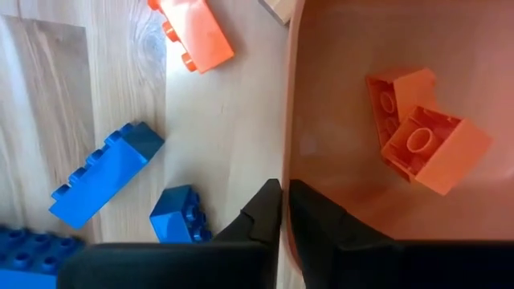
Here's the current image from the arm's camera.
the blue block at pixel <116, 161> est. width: 2.4 cm
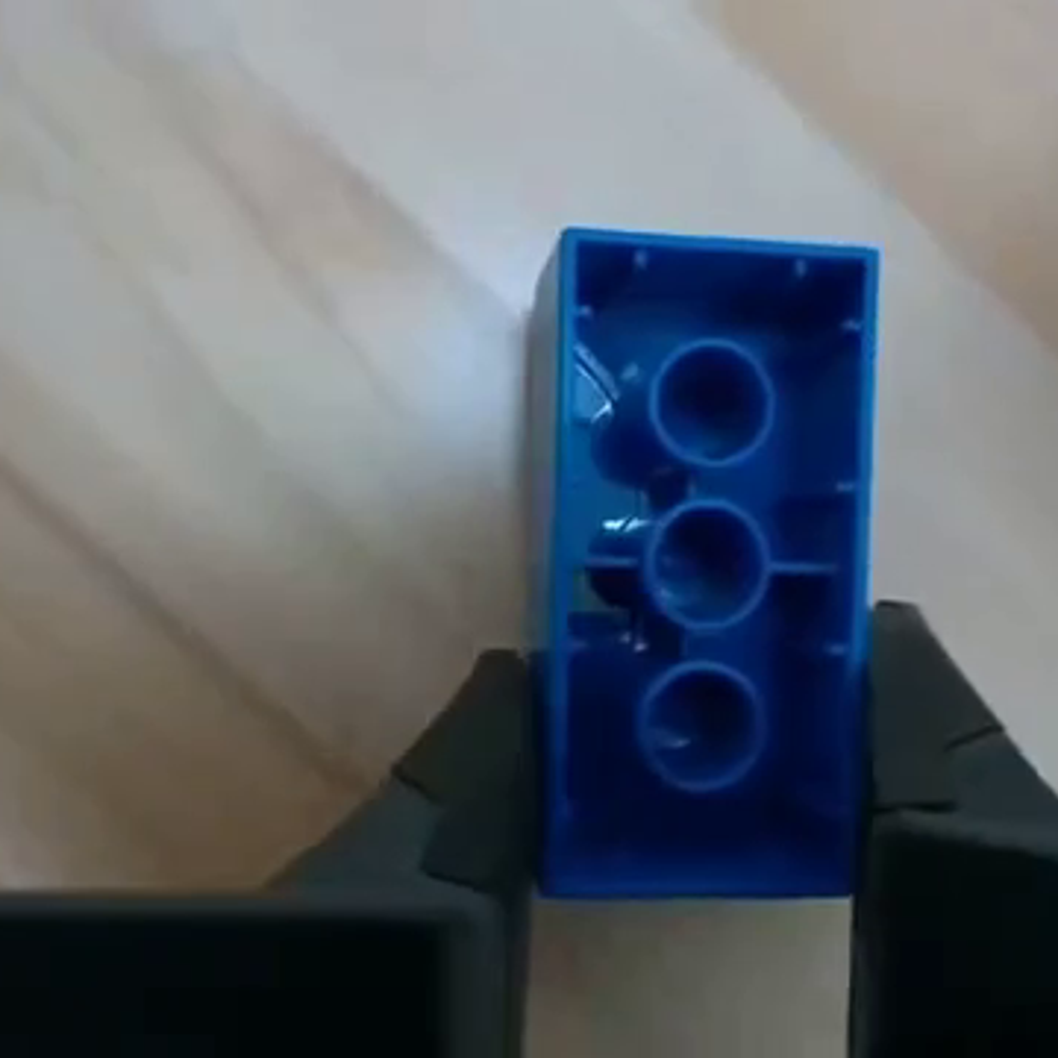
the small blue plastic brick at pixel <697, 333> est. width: 3.1 cm
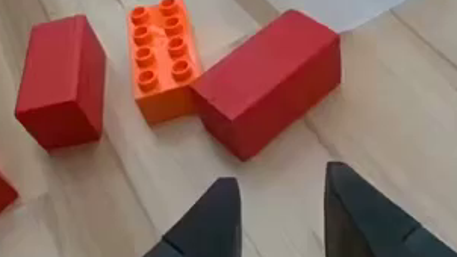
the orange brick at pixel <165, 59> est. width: 3.1 cm
